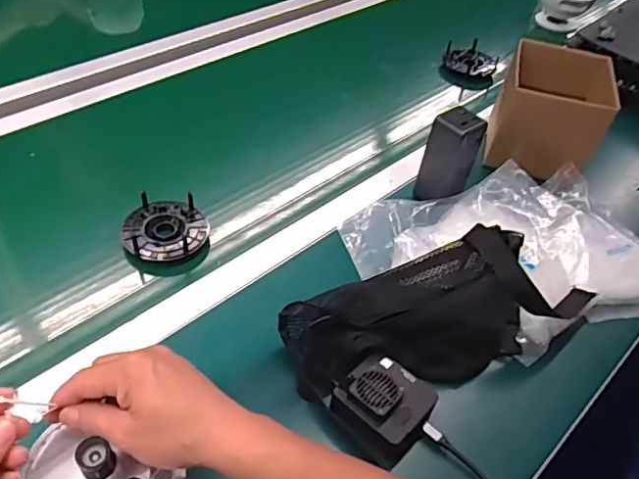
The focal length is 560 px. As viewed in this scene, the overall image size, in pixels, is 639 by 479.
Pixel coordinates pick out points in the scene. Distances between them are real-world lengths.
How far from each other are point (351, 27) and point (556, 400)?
88.7cm

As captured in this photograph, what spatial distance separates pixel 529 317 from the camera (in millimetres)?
611

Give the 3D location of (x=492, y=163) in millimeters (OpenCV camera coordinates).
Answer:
(250, -110, 821)

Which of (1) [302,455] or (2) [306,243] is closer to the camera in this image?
(1) [302,455]

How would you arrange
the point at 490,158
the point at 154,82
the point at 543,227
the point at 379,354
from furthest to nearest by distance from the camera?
the point at 154,82, the point at 490,158, the point at 543,227, the point at 379,354

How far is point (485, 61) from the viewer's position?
1006 mm

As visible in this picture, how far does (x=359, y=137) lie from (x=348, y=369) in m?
0.433

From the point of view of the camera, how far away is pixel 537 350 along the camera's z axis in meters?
0.606

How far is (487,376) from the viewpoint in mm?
592

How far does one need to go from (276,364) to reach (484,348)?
22.0 cm

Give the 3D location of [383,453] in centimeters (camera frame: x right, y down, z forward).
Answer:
(5.8, 19.4, 50.2)

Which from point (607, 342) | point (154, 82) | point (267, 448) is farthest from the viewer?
point (154, 82)

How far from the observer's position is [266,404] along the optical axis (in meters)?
0.549

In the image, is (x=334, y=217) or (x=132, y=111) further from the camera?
(x=132, y=111)

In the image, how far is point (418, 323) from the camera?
0.567 meters

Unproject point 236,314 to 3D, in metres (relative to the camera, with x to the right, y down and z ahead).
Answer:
(-0.093, 0.084, 0.616)

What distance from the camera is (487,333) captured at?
0.592 meters

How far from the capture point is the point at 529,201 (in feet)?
2.420

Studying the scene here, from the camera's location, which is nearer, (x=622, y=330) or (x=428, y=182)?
(x=622, y=330)

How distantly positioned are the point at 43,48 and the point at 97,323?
3.698 feet

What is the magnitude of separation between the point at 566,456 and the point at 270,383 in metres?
0.731

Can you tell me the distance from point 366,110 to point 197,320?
1.738ft

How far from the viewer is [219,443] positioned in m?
0.358
